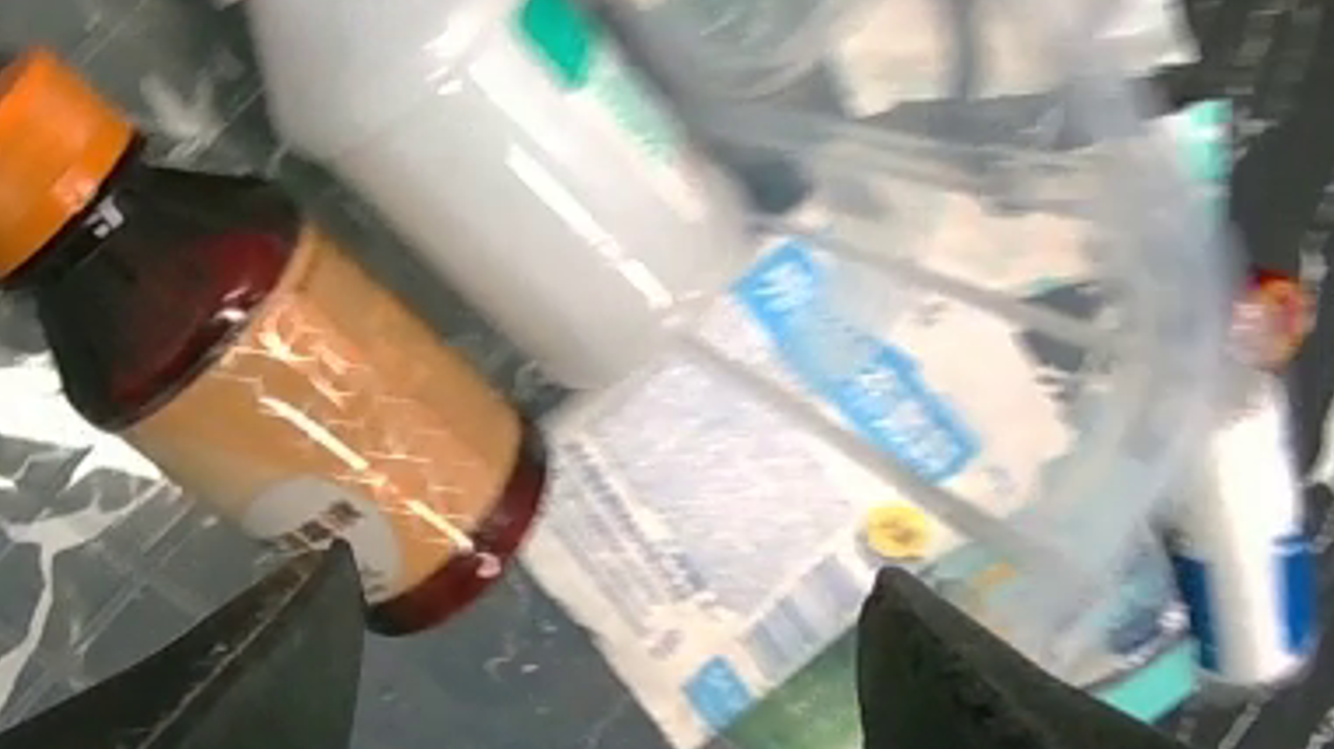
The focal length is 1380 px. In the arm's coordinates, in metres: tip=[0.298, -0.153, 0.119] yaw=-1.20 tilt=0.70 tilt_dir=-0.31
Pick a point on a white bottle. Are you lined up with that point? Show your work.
White bottle: pixel (446, 89)
Spot straight below the gripper: (417, 416)
Offset right in the image: about 0.007 m
Offset up in the image: about 0.046 m
Image right, in the arm's axes = (cos(yaw), sin(yaw)) = (cos(-1.20), sin(-1.20)) = (0.362, -0.932)
Image up, in the arm's axes = (-sin(yaw), cos(yaw)) = (0.932, 0.362)
Move = offset right * image right + offset up * image up = 0.007 * (0.362, -0.932) + 0.046 * (0.932, 0.362) = (0.045, 0.010) m
Target = tip + move = (0.298, -0.153) + (0.045, 0.010) = (0.343, -0.143) m
Length of the move = sqrt(0.045^2 + 0.010^2) = 0.046 m
Lined up (within 0.02 m)? 0.046 >= 0.02, so no
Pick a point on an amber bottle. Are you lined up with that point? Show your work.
Amber bottle: pixel (243, 358)
Spot straight below the gripper: (417, 416)
Offset right in the image: about -0.024 m
Offset up in the image: about 0.012 m
Image right, in the arm's axes = (cos(yaw), sin(yaw)) = (cos(-1.20), sin(-1.20)) = (0.362, -0.932)
Image up, in the arm's axes = (-sin(yaw), cos(yaw)) = (0.932, 0.362)
Move = offset right * image right + offset up * image up = -0.024 * (0.362, -0.932) + 0.012 * (0.932, 0.362) = (0.002, 0.027) m
Target = tip + move = (0.298, -0.153) + (0.002, 0.027) = (0.300, -0.126) m
Length of the move = sqrt(0.002^2 + 0.027^2) = 0.027 m
Lined up (within 0.02 m)? 0.027 >= 0.02, so no
